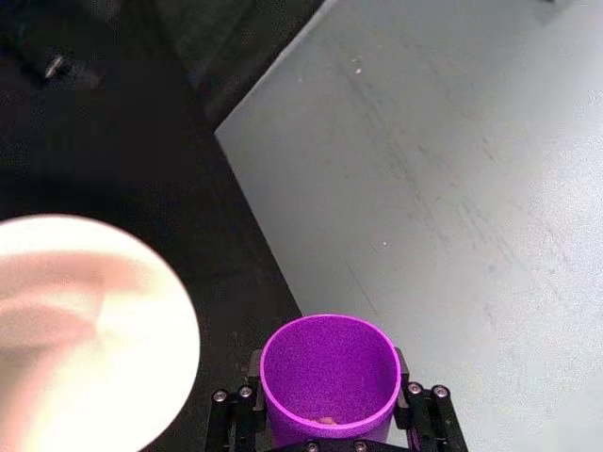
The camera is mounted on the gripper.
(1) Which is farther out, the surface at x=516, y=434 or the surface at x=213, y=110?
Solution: The surface at x=213, y=110 lies farther out.
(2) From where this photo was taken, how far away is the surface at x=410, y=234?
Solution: I'd say 0.678 m.
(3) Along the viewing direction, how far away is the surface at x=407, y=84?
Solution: It's about 0.685 m away.
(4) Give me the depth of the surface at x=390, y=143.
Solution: About 0.700 m.
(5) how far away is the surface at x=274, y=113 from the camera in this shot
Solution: 0.848 m, roughly.
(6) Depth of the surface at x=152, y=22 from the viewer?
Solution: I'd say 0.595 m.
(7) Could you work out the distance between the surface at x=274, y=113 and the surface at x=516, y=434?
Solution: My estimate is 0.761 m.
